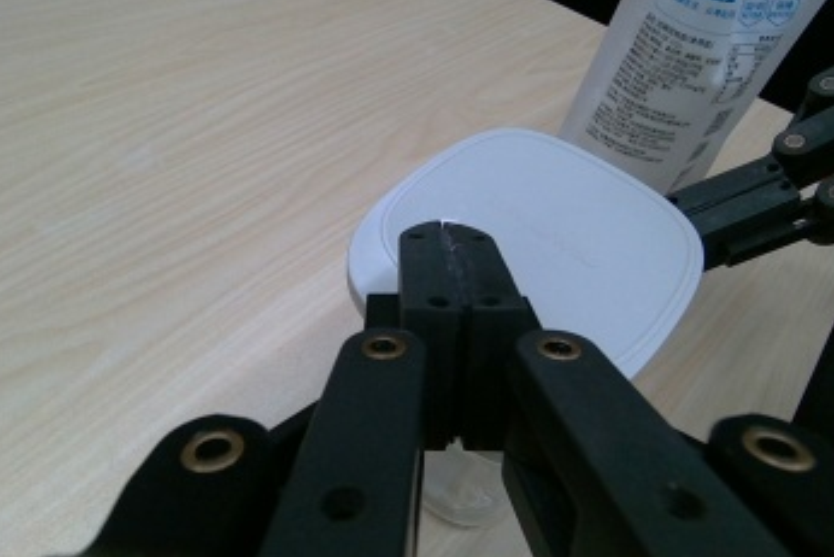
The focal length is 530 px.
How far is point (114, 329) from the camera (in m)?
0.230
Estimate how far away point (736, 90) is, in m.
0.244
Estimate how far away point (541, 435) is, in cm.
6.7
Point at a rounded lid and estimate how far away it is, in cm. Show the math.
Position in the image: (548, 239)
Opposite edges: (377, 204), (698, 283)
Size in the image = √((698 − 377)² + (283 − 204)²) = 331 px
True size ≈ 7.4 cm
Distance from the camera = focal length × true size / size in the image = 530 × 7.4 / 331 = 11.8 cm
